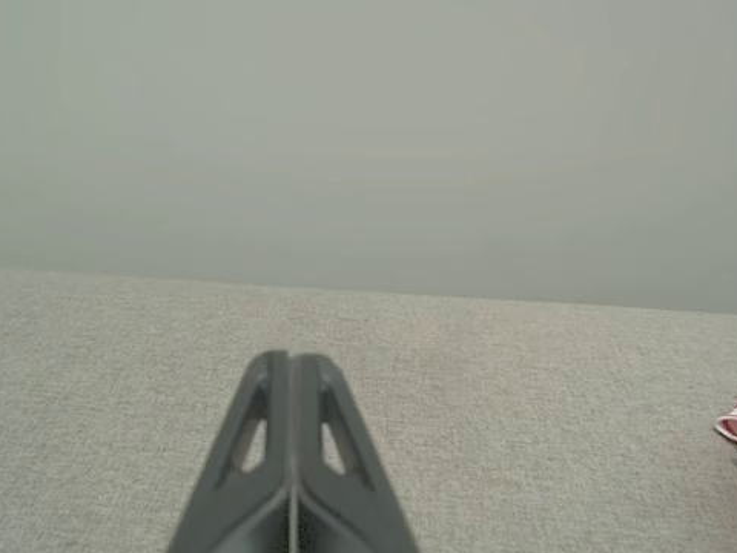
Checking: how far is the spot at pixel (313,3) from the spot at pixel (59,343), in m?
0.37 m.
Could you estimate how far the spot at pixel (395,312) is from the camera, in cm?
47 cm.
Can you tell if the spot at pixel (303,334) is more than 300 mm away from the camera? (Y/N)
Y.
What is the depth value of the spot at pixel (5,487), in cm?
29 cm.
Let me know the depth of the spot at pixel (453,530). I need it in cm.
29 cm.
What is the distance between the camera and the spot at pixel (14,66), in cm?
65 cm.
